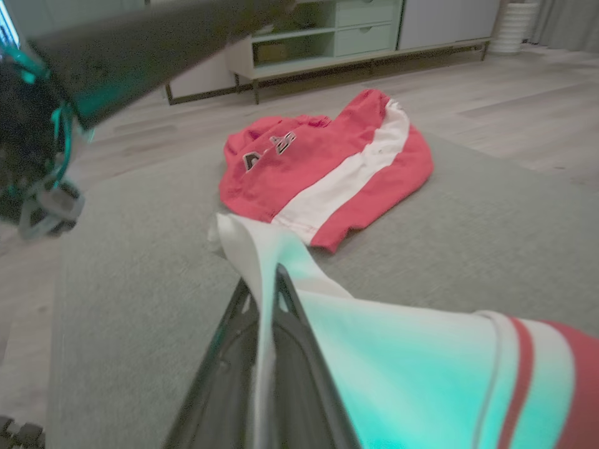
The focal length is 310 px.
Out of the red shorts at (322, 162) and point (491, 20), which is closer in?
the red shorts at (322, 162)

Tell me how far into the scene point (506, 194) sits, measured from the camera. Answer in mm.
298 mm

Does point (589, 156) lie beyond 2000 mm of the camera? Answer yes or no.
no

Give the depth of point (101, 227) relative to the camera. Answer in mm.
292 mm

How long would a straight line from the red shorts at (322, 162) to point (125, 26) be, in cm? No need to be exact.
24 cm

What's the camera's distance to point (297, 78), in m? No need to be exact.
2.32 m

